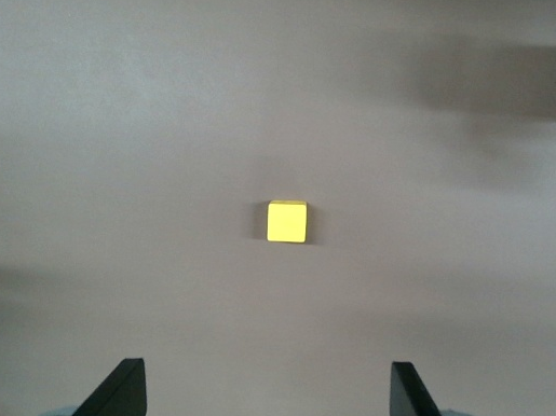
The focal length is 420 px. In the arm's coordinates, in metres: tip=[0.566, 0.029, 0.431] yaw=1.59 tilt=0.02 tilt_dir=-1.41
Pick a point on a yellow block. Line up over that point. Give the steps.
Yellow block: pixel (286, 213)
Spot straight below the gripper: (295, 231)
Error right in the image: about -0.011 m
Error up in the image: about 0.023 m
Image right, in the arm's axes = (cos(yaw), sin(yaw)) = (cos(1.59), sin(1.59)) = (-0.019, 1.000)
Image up, in the arm's axes = (-sin(yaw), cos(yaw)) = (-1.000, -0.019)
Move = error right * image right + error up * image up = -0.011 * (-0.019, 1.000) + 0.023 * (-1.000, -0.019) = (-0.023, -0.011) m
Goal = tip + move = (0.566, 0.029) + (-0.023, -0.011) = (0.543, 0.018) m
Distance to move = sqrt((-0.023)^2 + (-0.011)^2) = 0.025 m
Lined up to begin with (within 0.02 m)? 0.025 >= 0.02, so no
